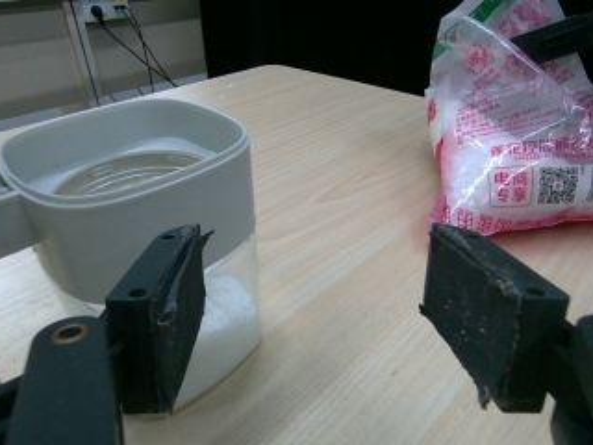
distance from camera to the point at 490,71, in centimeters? About 28.9 cm.
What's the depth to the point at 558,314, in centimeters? About 6.8 cm.
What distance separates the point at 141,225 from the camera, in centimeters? About 11.2 cm.
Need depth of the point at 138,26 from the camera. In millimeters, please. About 1489 mm.
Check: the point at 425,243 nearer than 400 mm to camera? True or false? True.
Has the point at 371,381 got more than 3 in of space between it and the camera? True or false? True.
